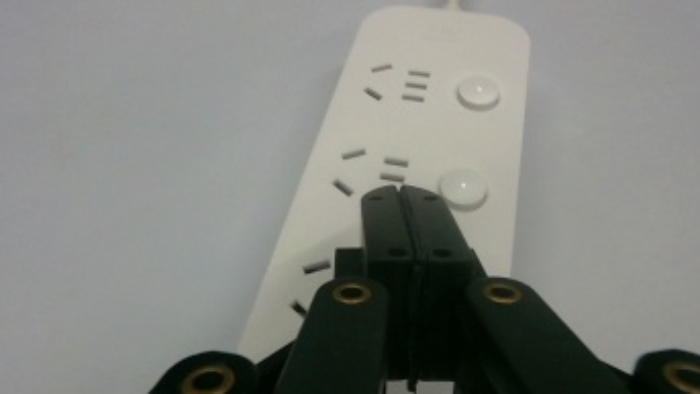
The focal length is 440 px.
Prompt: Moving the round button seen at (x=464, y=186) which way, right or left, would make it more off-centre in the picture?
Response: Right.

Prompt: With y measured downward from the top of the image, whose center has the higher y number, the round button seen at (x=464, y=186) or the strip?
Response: The round button.

